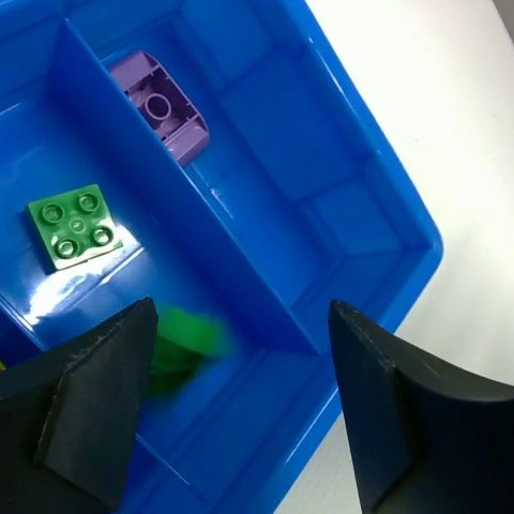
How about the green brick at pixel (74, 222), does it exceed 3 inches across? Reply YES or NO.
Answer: NO
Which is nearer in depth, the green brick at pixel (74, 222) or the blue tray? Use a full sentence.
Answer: For the green brick at pixel (74, 222) versus the blue tray, closer to the camera is the green brick.
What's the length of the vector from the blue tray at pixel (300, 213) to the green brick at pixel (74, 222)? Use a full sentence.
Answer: A string stretched from the blue tray at pixel (300, 213) to the green brick at pixel (74, 222) would measure 5.6 inches.
